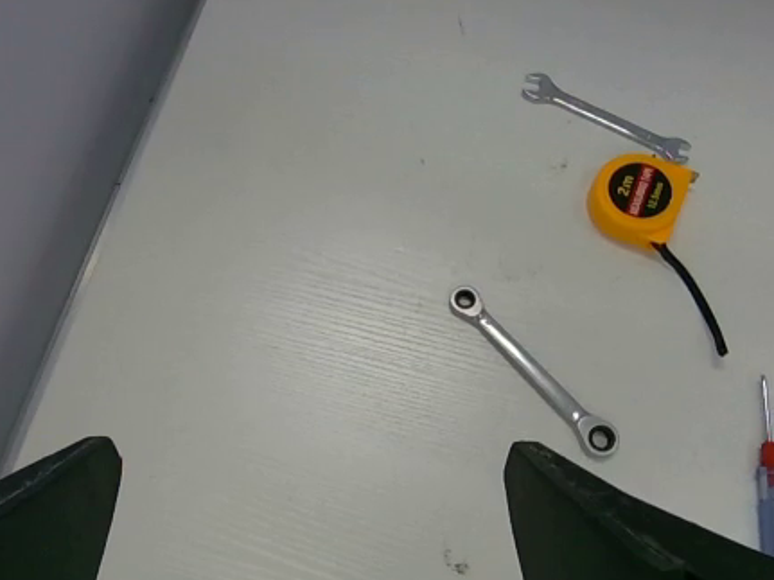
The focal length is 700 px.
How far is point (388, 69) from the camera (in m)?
0.504
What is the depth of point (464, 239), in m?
0.464
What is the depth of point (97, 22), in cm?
47.6
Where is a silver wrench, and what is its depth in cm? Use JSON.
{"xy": [597, 433], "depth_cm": 42.5}
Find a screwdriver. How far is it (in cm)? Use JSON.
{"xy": [771, 505], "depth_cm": 40.2}
